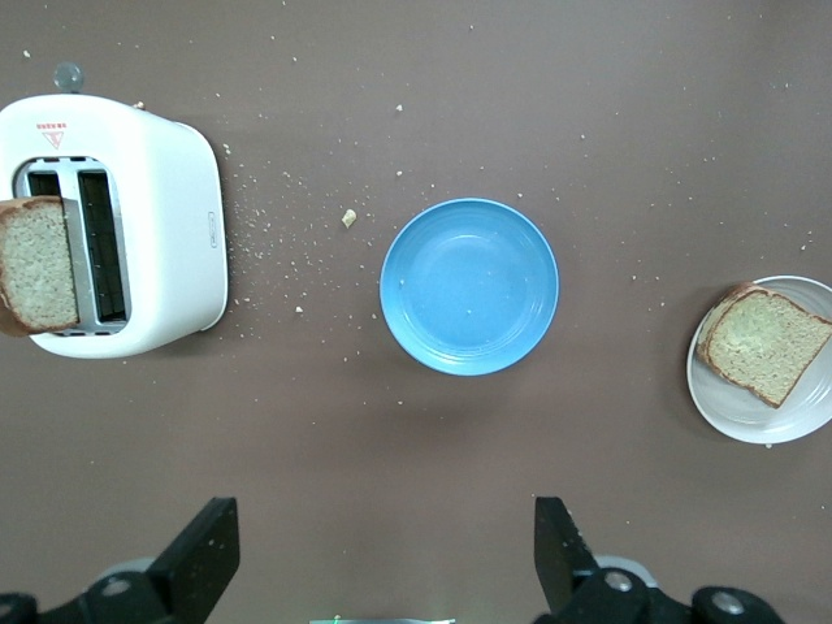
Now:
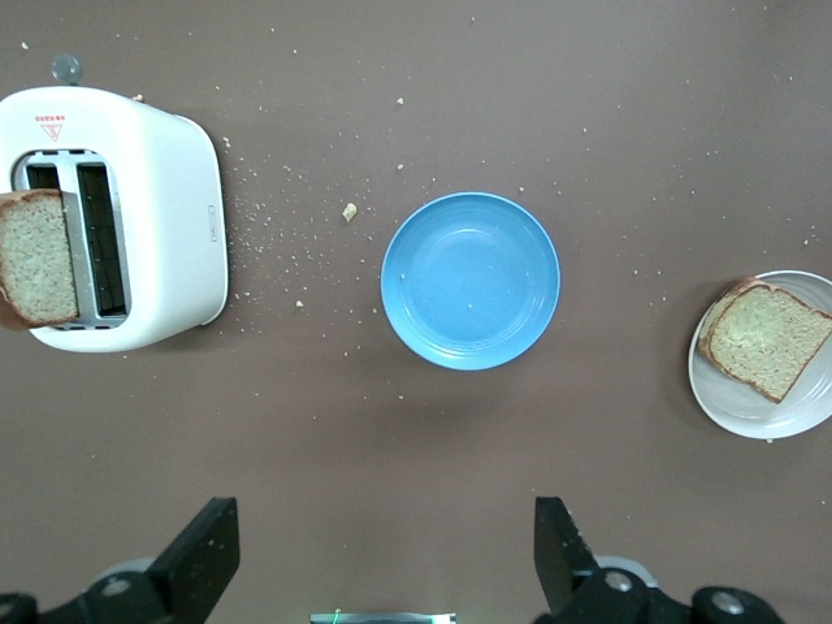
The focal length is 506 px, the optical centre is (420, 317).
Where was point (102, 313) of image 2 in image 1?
[102, 320]
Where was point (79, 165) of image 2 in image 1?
[80, 172]
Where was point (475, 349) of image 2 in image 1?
[474, 354]
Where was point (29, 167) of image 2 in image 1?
[30, 174]
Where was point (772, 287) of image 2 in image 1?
[770, 293]
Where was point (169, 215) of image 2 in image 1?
[169, 221]
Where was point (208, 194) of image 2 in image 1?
[208, 200]
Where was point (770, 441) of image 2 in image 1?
[769, 446]
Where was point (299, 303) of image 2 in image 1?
[299, 309]
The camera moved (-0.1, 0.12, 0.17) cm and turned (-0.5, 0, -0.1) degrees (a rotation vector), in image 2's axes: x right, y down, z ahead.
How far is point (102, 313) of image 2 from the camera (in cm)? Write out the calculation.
Match in image 1: (102, 320)
Lens distortion: small
With the camera's turn undone = (102, 320) rotated by (0.5, 0, 0.1) degrees = (102, 315)
Shift in y = 315 - 313 = 2 px, too small to triangulate
Depth ≈ 43.8 cm
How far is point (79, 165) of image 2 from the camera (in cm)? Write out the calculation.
Match in image 1: (80, 172)
Lens distortion: small
With the camera's turn undone = (80, 172) rotated by (0.5, 0, 0.1) degrees = (79, 167)
Shift in y = 167 - 165 = 2 px, too small to triangulate
Depth ≈ 41.3 cm
